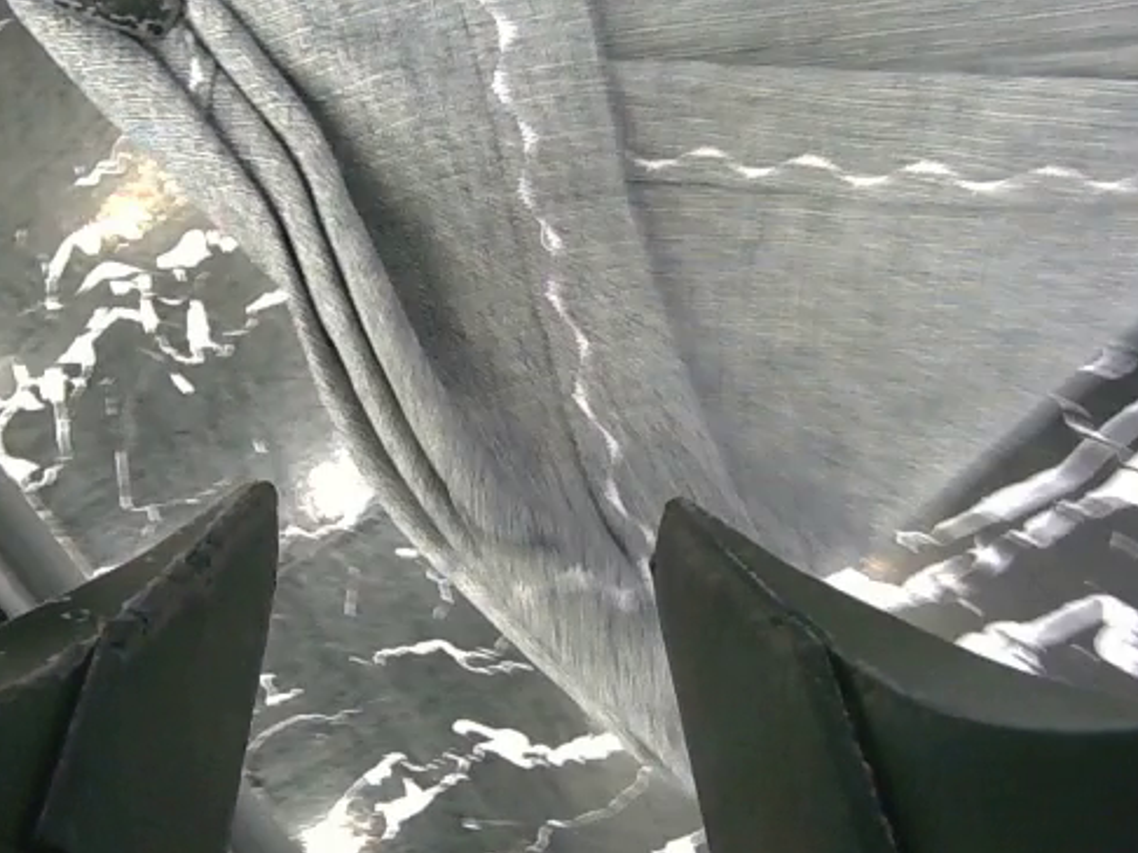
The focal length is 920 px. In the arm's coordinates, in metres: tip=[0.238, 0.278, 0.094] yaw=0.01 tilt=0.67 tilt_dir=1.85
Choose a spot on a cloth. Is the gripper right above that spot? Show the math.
Cloth: at (720, 162)
Going straight down, the gripper lands at: (519, 413)
Error right in the picture ≈ 0.044 m
Error up in the picture ≈ 0.057 m
Picture right, in the arm's axes = (cos(yaw), sin(yaw)) = (cos(0.01), sin(0.01)) = (1.000, 0.010)
Picture up, in the arm's axes = (-sin(yaw), cos(yaw)) = (-0.010, 1.000)
Move = error right × picture right + error up × picture up = 0.044 × (1.000, 0.010) + 0.057 × (-0.010, 1.000) = (0.043, 0.057) m
Goal = tip + move = (0.238, 0.278) + (0.043, 0.057) = (0.281, 0.335) m
Length of the move = √(0.043² + 0.057²) = 0.071 m
Lined up (within 0.02 m)? 0.071 ≥ 0.02, so no
